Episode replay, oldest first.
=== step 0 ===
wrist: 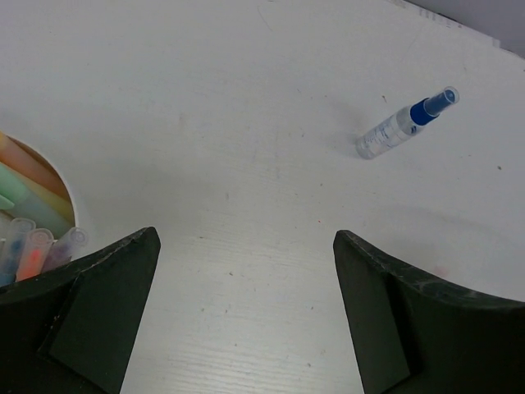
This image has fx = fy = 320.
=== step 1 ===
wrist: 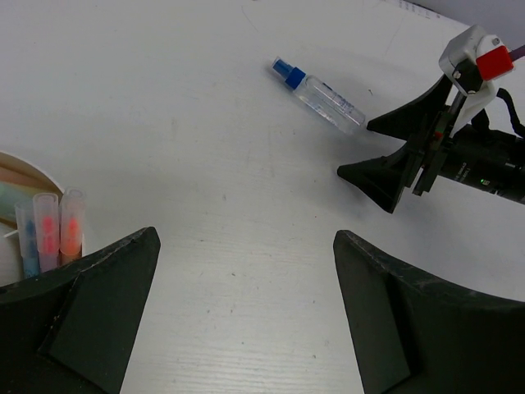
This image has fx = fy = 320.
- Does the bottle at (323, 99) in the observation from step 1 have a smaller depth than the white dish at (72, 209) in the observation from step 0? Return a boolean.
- false
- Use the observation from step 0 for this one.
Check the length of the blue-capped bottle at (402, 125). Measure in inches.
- 5 inches
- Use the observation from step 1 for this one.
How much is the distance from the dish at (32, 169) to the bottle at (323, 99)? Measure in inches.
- 12 inches
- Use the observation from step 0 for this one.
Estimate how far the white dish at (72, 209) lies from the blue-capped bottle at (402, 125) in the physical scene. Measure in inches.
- 12 inches
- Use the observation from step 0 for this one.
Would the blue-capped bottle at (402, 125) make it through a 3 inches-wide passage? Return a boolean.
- true
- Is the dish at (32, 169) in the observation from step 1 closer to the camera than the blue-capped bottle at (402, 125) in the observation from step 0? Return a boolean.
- true
